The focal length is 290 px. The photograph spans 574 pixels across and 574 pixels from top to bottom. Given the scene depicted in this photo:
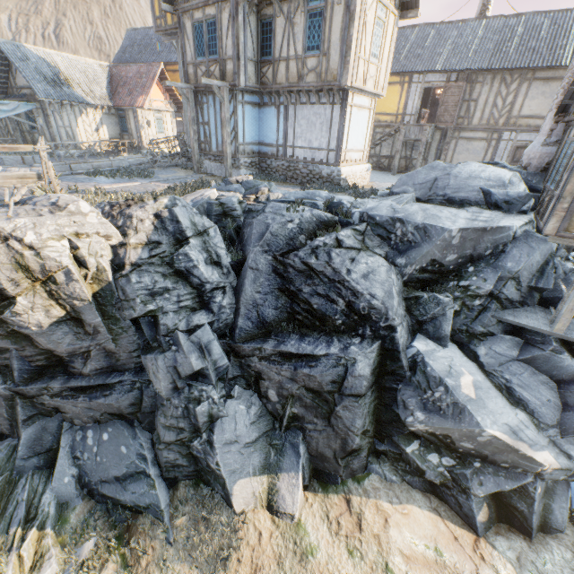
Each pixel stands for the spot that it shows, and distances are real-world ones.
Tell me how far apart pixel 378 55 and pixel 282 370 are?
13.6 m

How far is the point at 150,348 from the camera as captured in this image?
812 centimetres

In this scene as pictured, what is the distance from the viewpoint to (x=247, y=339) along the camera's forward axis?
8836mm

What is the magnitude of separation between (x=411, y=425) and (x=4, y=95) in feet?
103

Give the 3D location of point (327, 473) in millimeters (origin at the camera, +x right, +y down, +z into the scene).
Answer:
(1320, 6047, 9281)

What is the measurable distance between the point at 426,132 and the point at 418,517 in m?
19.1

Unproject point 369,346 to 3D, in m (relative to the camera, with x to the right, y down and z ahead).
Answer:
(2.41, 1.76, 8.45)

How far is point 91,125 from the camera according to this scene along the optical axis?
21578mm

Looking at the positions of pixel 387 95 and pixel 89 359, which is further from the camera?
pixel 387 95

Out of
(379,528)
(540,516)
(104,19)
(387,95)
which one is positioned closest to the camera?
(379,528)

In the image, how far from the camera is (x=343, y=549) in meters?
8.02

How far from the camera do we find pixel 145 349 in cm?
815

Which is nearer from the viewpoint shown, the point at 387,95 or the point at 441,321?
the point at 441,321

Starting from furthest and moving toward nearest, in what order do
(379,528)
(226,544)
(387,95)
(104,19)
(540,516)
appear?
(104,19), (387,95), (540,516), (379,528), (226,544)

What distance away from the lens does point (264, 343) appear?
8.64 m

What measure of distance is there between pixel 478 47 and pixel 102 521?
90.5 ft

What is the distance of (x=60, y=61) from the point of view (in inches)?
801

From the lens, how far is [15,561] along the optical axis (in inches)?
269

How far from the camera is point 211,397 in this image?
27.3 feet

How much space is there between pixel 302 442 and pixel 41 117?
25807 mm

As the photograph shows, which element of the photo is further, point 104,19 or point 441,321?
point 104,19

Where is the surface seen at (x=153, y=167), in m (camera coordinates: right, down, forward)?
(-7.74, -6.96, 16.67)

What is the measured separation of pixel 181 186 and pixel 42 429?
9283 millimetres
